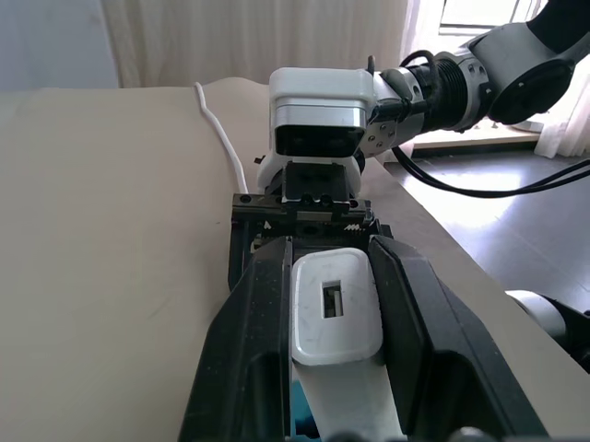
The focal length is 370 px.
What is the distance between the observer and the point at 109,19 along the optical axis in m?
1.074

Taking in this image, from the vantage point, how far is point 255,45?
1253 millimetres

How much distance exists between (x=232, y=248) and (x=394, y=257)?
117 millimetres

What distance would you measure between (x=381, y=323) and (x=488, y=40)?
1.031ft

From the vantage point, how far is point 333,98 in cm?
15.4

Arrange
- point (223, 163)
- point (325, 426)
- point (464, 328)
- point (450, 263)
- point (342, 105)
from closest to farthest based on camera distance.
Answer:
1. point (464, 328)
2. point (325, 426)
3. point (342, 105)
4. point (450, 263)
5. point (223, 163)

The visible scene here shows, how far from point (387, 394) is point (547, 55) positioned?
0.306m

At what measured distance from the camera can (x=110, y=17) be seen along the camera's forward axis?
1070 mm

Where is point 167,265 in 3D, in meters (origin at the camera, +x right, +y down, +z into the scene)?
(-0.088, 0.030, 0.249)

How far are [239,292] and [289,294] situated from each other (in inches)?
0.41

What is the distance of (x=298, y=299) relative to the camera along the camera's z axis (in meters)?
0.085

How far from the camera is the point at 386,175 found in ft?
1.151

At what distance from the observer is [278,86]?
154 millimetres

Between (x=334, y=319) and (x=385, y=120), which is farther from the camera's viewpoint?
(x=385, y=120)

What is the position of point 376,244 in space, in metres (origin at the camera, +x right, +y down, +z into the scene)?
(0.020, 0.006, 0.092)

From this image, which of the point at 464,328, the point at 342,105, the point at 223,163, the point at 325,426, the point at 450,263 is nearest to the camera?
the point at 464,328

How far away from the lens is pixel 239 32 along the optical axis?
1.210 meters

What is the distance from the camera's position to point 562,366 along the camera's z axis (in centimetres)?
18.6

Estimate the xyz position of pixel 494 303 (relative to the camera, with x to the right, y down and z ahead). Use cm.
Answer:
(12.2, 5.0, 22.0)

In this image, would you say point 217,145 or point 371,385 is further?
point 217,145

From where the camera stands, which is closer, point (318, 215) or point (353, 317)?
point (353, 317)

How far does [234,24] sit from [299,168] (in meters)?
1.193
